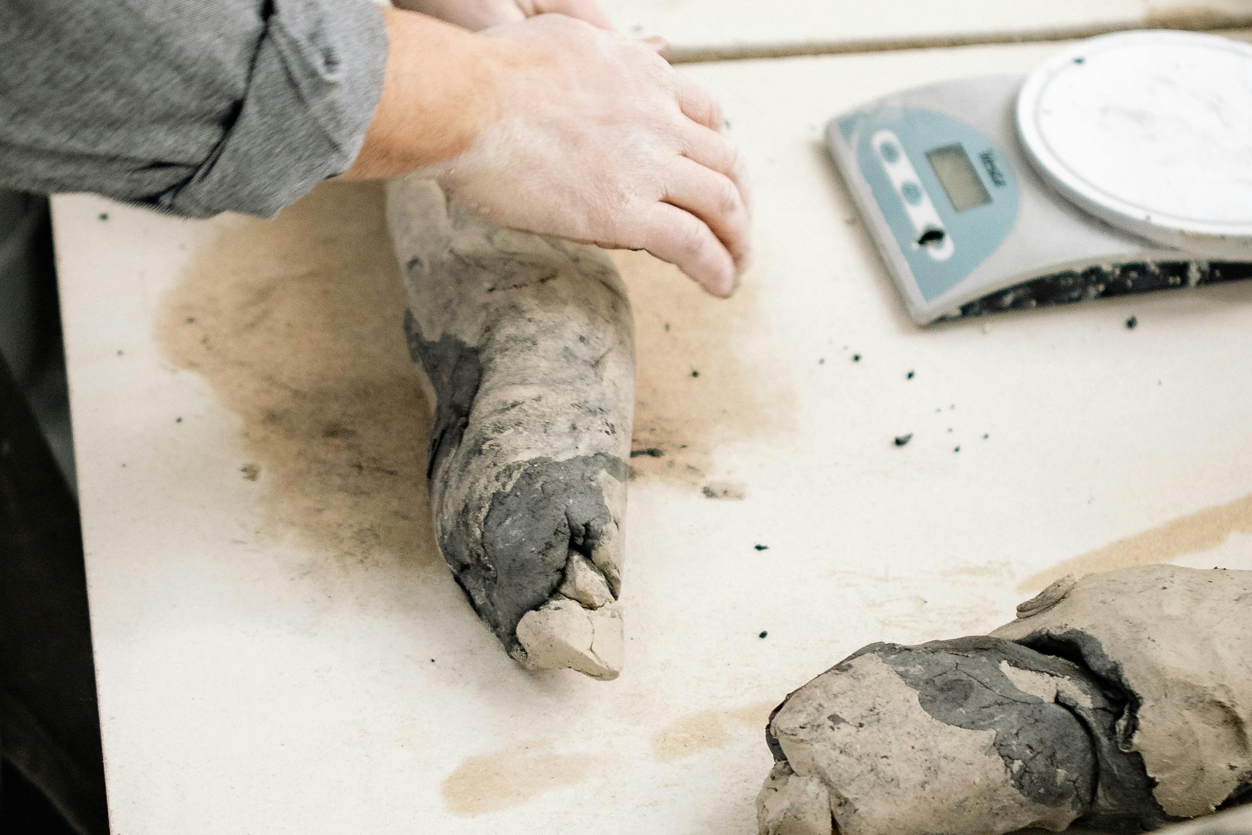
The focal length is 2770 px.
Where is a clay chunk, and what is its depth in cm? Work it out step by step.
Location: (522, 426)
Edge pixels: (422, 173), (592, 678)
Apparent span = √((592 - 422)² + (678 - 173)²) = 533 px
Physical span ≈ 18.9 cm
Distance from the camera = focal length × physical span / apparent span = 2770 × 18.9 / 533 = 98.2 cm
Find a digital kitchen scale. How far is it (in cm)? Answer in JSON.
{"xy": [1102, 176], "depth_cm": 109.9}
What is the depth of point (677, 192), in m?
1.014
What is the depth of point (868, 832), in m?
0.889
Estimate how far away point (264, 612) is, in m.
0.980
